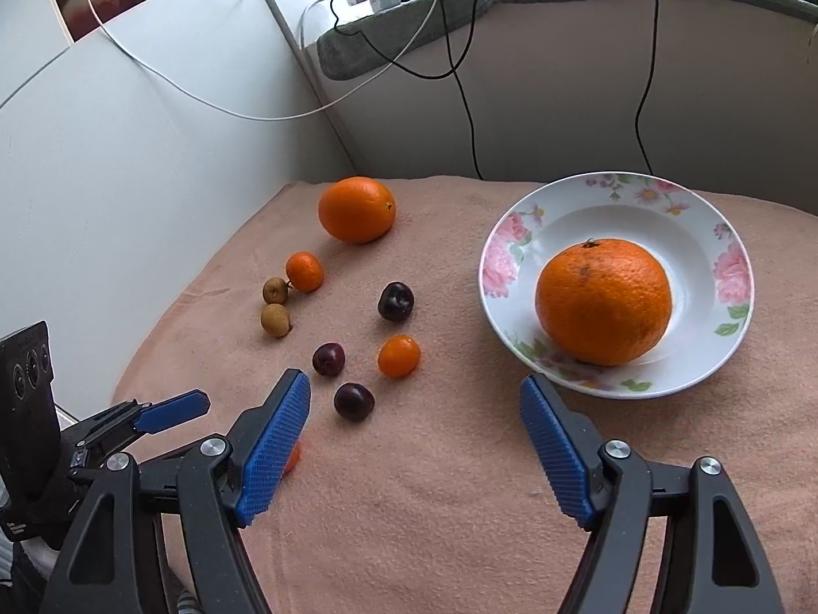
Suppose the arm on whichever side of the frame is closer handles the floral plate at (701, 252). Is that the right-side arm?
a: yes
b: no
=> a
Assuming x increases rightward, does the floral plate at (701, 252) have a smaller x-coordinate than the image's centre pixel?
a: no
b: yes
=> a
